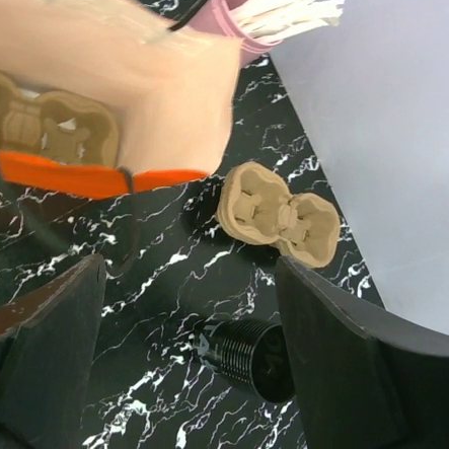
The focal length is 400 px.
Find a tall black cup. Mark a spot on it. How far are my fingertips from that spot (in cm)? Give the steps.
Where the fingertips would meet: pixel (188, 261), depth: about 14.9 cm
Tall black cup: pixel (244, 352), depth: about 43.2 cm
Forward = object depth - fingertip depth = 43.2 - 14.9 = 28.3 cm
Right of the fingertips: about 5.8 cm
Down from the fingertips: about 13.6 cm
Total distance = sqrt(forward^2 + right^2 + down^2) = sqrt(28.3^2 + 5.8^2 + 13.6^2) = 31.9 cm
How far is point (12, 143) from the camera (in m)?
0.430
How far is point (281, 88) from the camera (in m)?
0.700
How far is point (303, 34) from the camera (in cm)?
62.8
